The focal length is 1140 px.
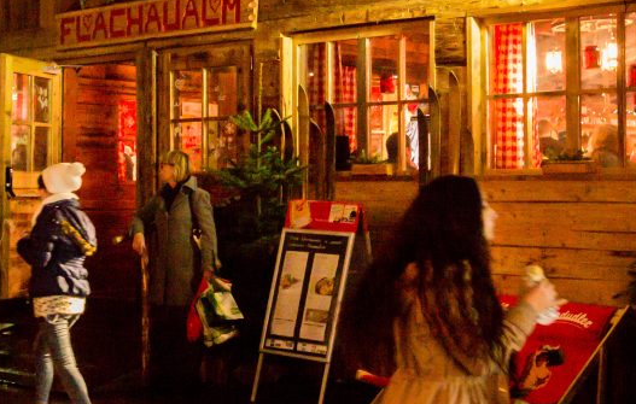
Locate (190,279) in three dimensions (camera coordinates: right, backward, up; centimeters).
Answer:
(-101, -903, -61)

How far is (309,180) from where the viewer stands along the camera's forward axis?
33.7ft

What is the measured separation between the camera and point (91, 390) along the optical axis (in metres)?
9.27

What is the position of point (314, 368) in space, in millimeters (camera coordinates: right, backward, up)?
(-38, -9073, -1284)

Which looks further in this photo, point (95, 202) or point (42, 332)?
point (95, 202)

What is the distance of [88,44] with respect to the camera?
12.3 meters

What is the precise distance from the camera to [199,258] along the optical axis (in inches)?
358

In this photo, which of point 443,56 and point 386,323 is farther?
point 443,56

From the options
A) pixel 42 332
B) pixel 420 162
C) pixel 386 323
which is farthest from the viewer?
pixel 420 162

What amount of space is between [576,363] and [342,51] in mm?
5726

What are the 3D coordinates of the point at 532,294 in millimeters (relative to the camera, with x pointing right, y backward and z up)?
(723, -4037, -310)

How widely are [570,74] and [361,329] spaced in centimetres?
534

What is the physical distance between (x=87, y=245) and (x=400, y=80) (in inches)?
140

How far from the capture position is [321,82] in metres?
11.2

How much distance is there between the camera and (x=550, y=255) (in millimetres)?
8631

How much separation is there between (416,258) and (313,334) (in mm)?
4756

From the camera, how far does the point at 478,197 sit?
409cm

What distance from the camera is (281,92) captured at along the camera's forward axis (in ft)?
34.7

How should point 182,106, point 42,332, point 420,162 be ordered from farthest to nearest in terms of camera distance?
1. point 182,106
2. point 420,162
3. point 42,332

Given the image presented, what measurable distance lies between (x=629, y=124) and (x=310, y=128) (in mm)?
2950

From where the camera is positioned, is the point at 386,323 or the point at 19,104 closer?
the point at 386,323

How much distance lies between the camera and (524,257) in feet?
28.7

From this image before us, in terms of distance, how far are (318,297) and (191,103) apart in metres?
4.42
